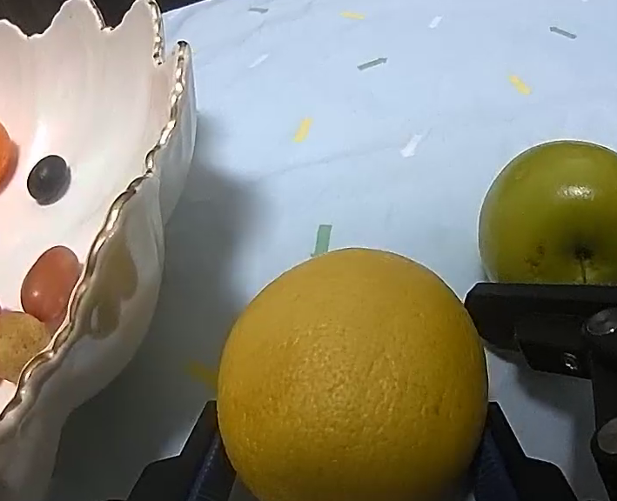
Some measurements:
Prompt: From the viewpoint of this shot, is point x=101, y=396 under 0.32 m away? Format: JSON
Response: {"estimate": true}

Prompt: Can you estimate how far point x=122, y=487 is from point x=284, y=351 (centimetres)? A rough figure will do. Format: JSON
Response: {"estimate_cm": 7}

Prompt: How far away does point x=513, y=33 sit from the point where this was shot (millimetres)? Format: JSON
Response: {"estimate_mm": 242}

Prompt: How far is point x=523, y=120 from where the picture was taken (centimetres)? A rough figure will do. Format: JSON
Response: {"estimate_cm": 19}

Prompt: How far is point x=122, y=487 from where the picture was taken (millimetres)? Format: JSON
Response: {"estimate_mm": 127}

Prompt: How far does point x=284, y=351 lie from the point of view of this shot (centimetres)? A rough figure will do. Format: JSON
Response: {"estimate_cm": 9}

